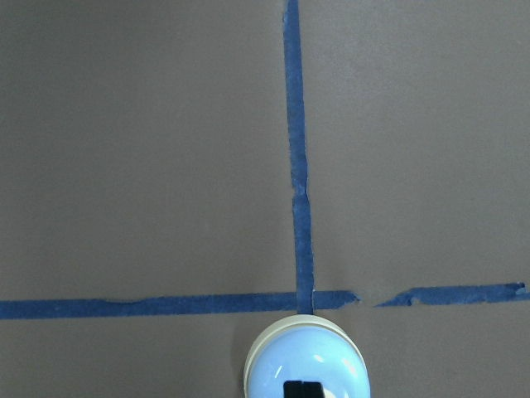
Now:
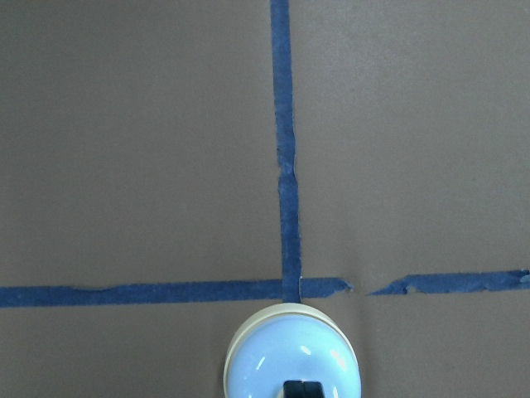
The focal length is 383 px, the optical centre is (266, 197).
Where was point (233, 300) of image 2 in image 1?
[251, 312]
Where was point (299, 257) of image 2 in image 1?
[312, 272]
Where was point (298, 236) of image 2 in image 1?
[311, 253]
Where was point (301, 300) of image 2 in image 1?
[313, 312]
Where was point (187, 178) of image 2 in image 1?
[209, 200]
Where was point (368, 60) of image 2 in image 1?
[374, 90]
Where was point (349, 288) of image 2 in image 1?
[357, 300]
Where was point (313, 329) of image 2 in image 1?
[326, 339]
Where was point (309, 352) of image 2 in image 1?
[322, 361]
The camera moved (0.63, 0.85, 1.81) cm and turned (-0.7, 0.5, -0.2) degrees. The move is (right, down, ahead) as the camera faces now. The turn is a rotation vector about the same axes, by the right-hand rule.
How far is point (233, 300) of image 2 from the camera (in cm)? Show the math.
Match in image 1: (251, 312)
Lens distortion: small
Without the rotation = (251, 312) rotated by (0.7, -0.5, 0.2) degrees = (247, 307)
Disparity in x = 247 - 233 = 14 px
Pixels from centre = 247 - 266 = -19 px
Depth = (focal length * move right - pixels from centre * move ahead) / disparity = (383 * 0.63 - (-19) * 1.81) / 14 = (241.29 - (-34.39)) / 14 = 275.68 / 14 = 19.7 cm
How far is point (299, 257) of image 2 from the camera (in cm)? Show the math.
Match in image 1: (312, 272)
Lens distortion: small
Without the rotation = (312, 272) rotated by (0.7, -0.5, 0.2) degrees = (308, 267)
Disparity in y = 267 - 257 = 10 px
Pixels from centre = 267 - 197 = 70 px
Depth = (focal length * move down - pixels from centre * move ahead) / disparity = (383 * 0.85 - 70 * 1.81) / 10 = (325.55 - 126.7) / 10 = 198.85 / 10 = 19.9 cm
